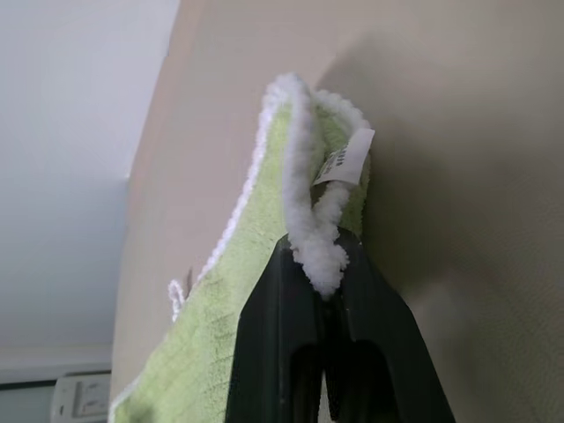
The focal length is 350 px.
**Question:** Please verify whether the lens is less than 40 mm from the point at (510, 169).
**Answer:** no

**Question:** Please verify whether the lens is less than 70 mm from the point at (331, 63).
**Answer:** no

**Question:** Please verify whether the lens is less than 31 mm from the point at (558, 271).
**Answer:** no

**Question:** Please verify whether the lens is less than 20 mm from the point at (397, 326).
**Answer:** no

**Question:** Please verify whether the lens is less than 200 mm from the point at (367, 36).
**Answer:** yes

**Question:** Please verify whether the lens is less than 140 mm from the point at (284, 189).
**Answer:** yes

